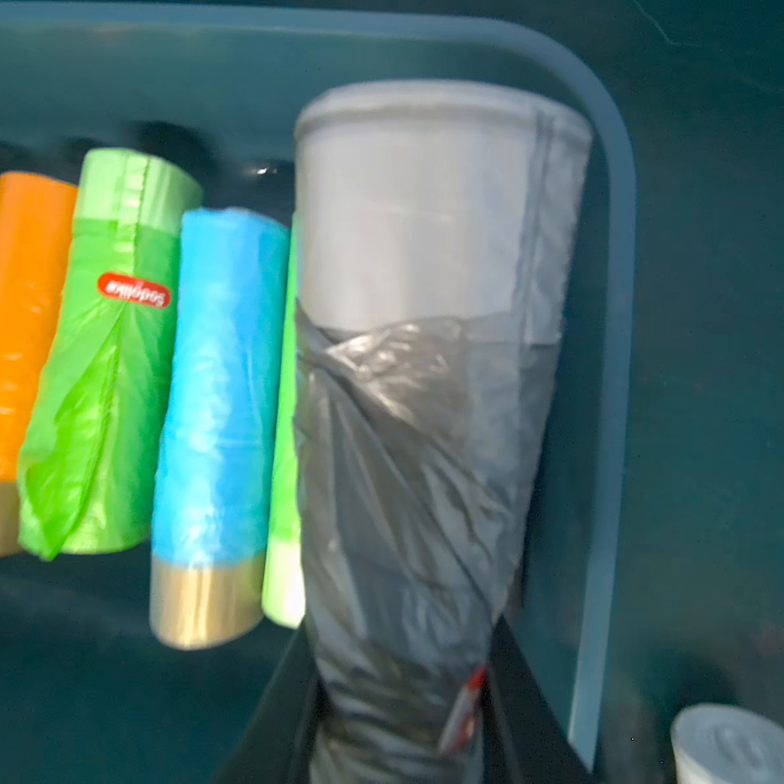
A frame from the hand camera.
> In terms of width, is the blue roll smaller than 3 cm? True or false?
False
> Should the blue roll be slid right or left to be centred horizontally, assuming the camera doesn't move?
right
